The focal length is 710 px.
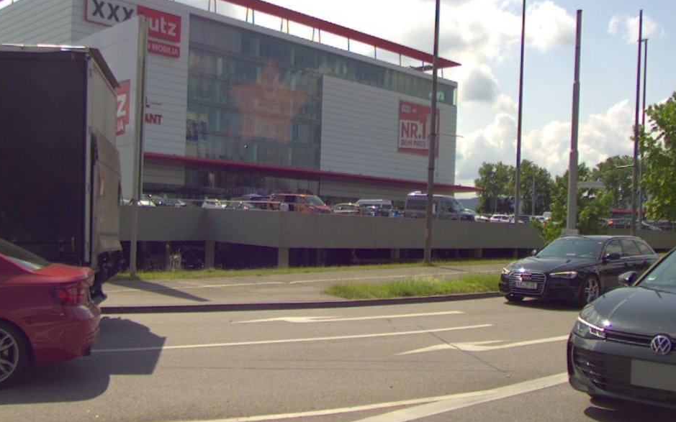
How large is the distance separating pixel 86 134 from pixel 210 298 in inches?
188

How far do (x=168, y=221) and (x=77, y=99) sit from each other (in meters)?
18.0

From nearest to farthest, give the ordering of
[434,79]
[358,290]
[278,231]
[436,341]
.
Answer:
[436,341], [358,290], [434,79], [278,231]

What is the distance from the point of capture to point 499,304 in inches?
593

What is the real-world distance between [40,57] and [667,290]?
7704 mm

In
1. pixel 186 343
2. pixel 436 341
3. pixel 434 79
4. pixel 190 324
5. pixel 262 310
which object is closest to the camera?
pixel 186 343

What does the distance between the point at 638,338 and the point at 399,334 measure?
513cm

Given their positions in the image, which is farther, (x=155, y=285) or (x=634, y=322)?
(x=155, y=285)

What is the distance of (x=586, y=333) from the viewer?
6.20m

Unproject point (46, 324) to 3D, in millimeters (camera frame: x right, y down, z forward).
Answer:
(-2615, 985, 6147)

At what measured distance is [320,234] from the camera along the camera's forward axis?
88.6ft

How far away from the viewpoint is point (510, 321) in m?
12.3

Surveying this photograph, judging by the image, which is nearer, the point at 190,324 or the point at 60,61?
the point at 60,61

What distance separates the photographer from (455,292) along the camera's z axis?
16.4m

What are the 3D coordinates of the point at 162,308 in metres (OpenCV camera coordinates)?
(-3.04, 1.62, 12.04)

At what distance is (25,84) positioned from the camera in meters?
9.09

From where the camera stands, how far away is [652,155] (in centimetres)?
4493

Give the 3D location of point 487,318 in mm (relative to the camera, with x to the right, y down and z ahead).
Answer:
(2512, 1780, 12559)

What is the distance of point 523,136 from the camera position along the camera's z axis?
39230 mm

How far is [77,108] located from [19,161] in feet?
3.32

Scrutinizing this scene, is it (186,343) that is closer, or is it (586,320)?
(586,320)

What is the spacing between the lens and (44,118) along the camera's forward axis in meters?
9.11

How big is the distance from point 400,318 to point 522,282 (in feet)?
13.5
